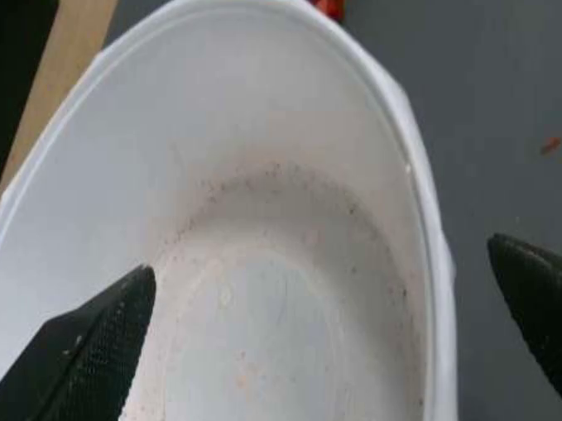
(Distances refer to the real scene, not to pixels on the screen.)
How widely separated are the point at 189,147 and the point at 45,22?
353 mm

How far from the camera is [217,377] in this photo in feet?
0.77

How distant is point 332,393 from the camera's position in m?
0.21

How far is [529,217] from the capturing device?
0.630ft

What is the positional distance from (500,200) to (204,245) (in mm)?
164

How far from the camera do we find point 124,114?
0.21 metres

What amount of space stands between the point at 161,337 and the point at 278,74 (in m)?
0.14

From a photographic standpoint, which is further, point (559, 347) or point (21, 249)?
point (21, 249)

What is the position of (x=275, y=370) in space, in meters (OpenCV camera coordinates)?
(-0.003, 0.066, 0.221)

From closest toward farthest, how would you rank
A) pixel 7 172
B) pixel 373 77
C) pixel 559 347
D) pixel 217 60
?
pixel 559 347, pixel 373 77, pixel 217 60, pixel 7 172

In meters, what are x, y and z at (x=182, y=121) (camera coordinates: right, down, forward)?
(-0.053, -0.036, 0.222)

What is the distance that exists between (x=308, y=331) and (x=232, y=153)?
3.35 inches

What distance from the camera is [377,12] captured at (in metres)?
0.27

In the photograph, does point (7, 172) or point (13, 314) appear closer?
point (13, 314)

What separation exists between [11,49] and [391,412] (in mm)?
465

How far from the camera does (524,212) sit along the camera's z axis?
0.636ft

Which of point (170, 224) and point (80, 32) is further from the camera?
point (80, 32)

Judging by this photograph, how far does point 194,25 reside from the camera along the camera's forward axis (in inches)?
7.62

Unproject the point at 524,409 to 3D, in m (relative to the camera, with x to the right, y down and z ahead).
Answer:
(0.104, 0.064, 0.170)

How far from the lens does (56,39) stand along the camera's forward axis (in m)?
0.47

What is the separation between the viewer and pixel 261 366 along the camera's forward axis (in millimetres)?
225

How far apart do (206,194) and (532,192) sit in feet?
0.57

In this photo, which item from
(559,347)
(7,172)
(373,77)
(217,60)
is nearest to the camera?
(559,347)
